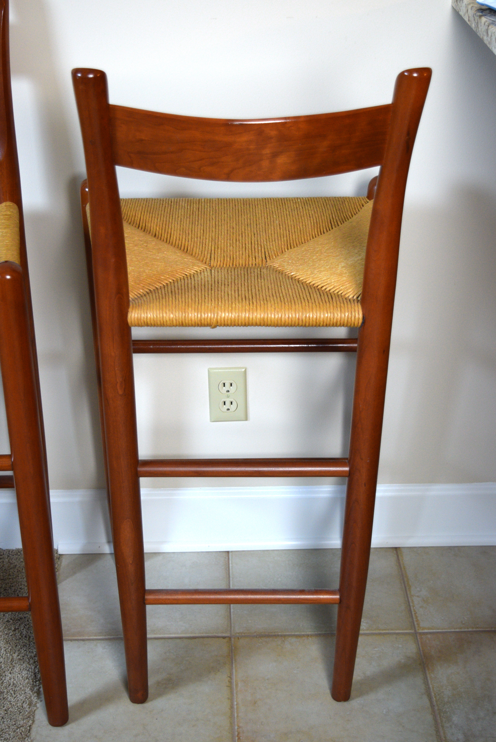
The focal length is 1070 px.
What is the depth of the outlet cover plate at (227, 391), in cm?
198.4
